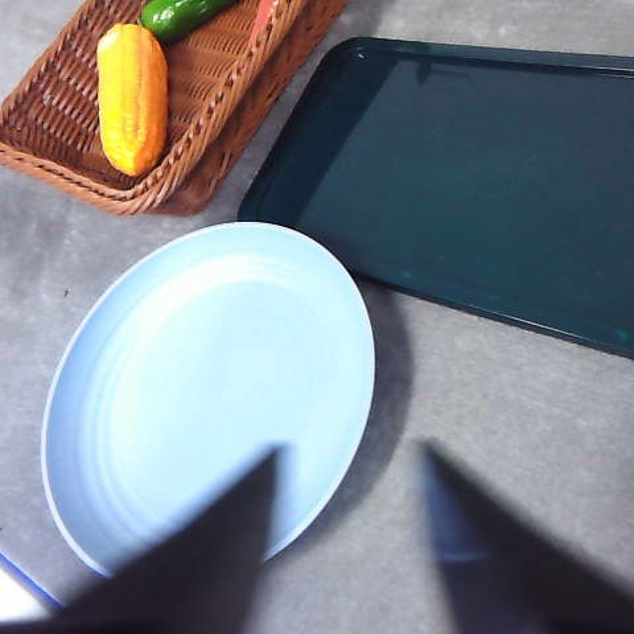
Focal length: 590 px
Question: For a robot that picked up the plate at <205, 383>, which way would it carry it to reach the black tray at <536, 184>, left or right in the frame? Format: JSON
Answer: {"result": "right"}

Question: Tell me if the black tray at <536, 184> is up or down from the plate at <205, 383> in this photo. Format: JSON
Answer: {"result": "up"}

